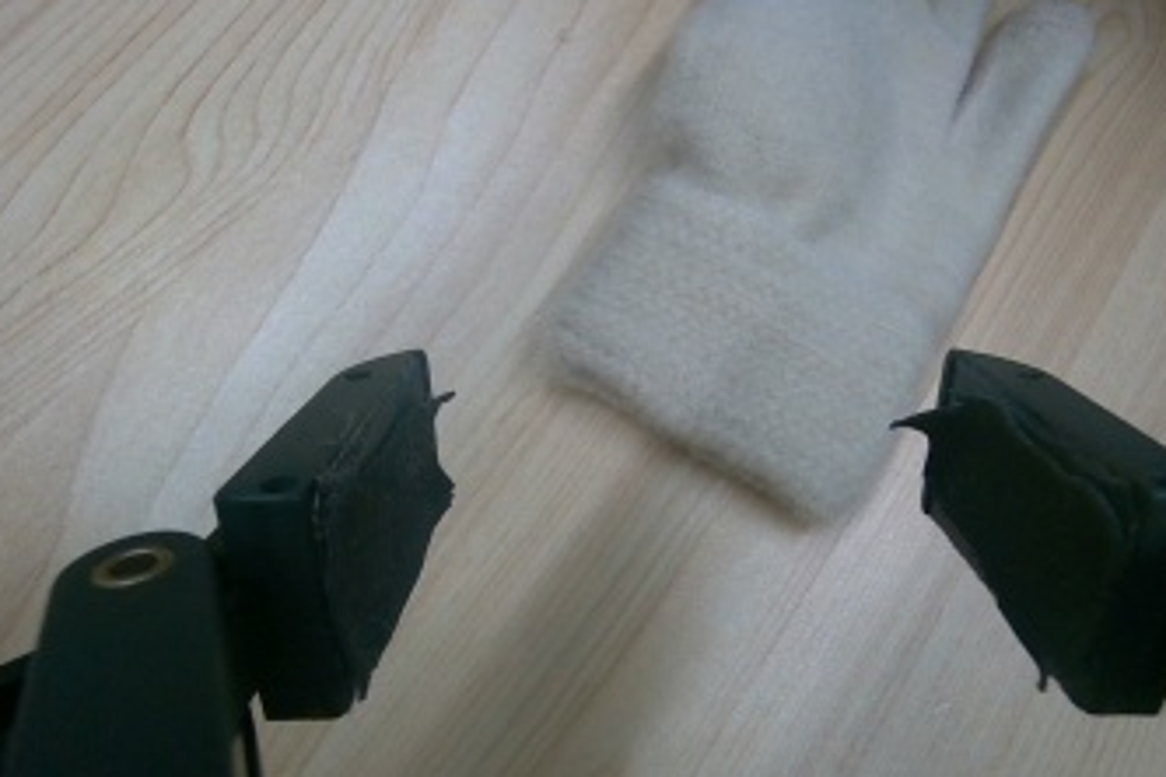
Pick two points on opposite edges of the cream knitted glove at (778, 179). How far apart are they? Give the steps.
Actual size ≈ 8.8 cm
Edges: (651, 115), (970, 275)
Apparent size = √((970 − 651)² + (275 − 115)²) = 357 px
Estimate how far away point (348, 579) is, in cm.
7.7
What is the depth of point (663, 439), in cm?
16.8
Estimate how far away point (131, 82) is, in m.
0.174
